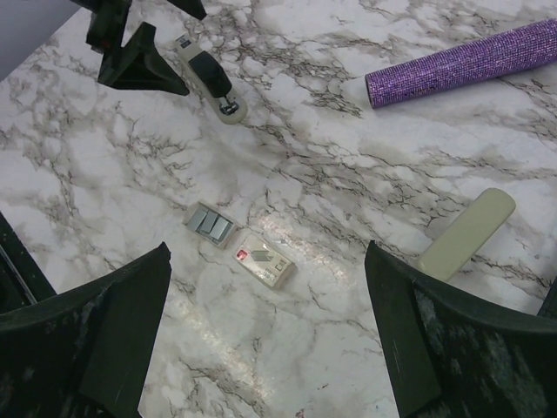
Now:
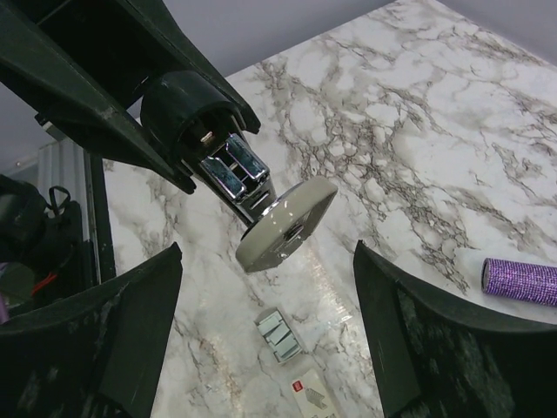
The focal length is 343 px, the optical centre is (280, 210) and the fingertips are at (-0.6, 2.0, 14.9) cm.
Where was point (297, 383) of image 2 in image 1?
[240, 252]
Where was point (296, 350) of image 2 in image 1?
[230, 229]
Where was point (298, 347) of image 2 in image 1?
[231, 226]
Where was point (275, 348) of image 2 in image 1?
[210, 236]
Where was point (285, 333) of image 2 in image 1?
[214, 218]
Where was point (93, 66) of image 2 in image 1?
out of view
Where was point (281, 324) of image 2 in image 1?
[208, 213]
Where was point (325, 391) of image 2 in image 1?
[268, 247]
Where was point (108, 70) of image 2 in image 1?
out of view
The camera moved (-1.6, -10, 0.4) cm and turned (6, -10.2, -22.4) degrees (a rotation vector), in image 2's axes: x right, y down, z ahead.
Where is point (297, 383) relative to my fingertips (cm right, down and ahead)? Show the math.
In image 1: (240, 252)
Lens distortion: small
Without the rotation = (240, 252) rotated by (-6, 10.2, 22.4) degrees = (280, 281)
Shift in y = 281 - 383 = -102 px
Pixels from centre = 281 - 210 = 71 px
Depth = (focal length × move down - pixels from centre × move ahead) / shift = (343 × (-10) - 71 × 0.4) / (-102) = (-3430 - 28.4) / (-102) = -3458.4 / (-102) = 33.9 cm
Right of the camera = (x - centre x) × depth / focal length = (297 - 280) × 33.9 / 343 = 1.7 cm
Down from the camera = (y - centre y) × depth / focal length = (383 - 210) × 33.9 / 343 = 17.1 cm
From the fingertips = (right, down, depth) - fingertips = (1.7, 17.1, 33.9) - (-0.6, 2.0, 14.9) = (2.3, 15.1, 19.0) cm
Would the fingertips close on that exact spot? no
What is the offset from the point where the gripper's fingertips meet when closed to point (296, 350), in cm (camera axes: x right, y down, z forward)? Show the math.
In image 1: (230, 229)
Lens distortion: small
Without the rotation = (230, 229) rotated by (-6, 10.2, 22.4) degrees = (279, 255)
Shift in y = 255 - 350 = -95 px
Pixels from centre = 255 - 210 = 45 px
Depth = (focal length × move down - pixels from centre × move ahead) / shift = (343 × (-10) - 45 × 0.4) / (-95) = (-3430 - 18) / (-95) = -3448 / (-95) = 36.3 cm
Right of the camera = (x - centre x) × depth / focal length = (296 - 280) × 36.3 / 343 = 1.7 cm
Down from the camera = (y - centre y) × depth / focal length = (350 - 210) × 36.3 / 343 = 14.8 cm
From the fingertips = (right, down, depth) - fingertips = (1.7, 14.8, 36.3) - (-0.6, 2.0, 14.9) = (2.3, 12.8, 21.4) cm
Would the fingertips close on that exact spot? no
